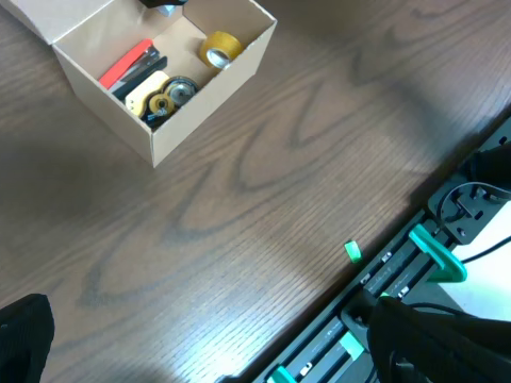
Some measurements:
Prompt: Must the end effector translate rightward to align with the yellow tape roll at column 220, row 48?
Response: Yes

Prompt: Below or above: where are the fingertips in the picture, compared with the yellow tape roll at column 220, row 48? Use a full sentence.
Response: The fingertips appear below the yellow tape roll at column 220, row 48 in the picture.

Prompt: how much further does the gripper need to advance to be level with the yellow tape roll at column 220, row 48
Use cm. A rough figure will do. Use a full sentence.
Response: To be level with the yellow tape roll at column 220, row 48, the gripper must still advance 37 cm.

